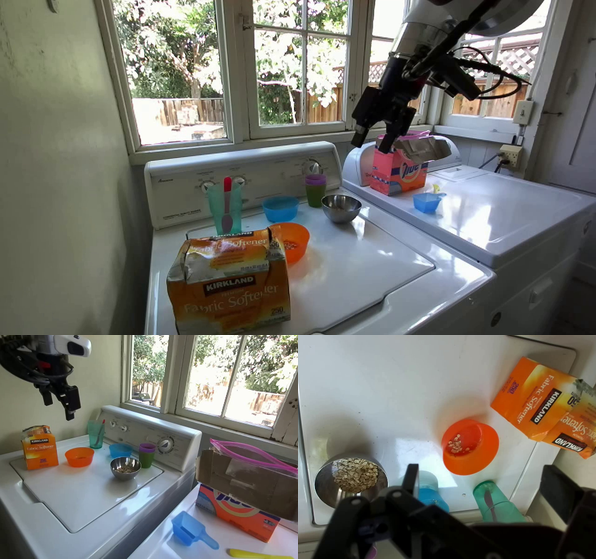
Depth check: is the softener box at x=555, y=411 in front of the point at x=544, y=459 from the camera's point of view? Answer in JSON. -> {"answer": true}
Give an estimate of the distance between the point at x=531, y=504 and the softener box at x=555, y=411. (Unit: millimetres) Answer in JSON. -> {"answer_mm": 470}
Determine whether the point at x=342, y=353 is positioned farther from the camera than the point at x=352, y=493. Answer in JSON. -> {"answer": false}
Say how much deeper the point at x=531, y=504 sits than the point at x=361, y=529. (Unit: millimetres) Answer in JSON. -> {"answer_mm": 645}
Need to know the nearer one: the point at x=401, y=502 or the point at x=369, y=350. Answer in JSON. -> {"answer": "point at x=401, y=502"}
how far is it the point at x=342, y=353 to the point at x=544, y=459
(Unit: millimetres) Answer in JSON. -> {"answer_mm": 519}
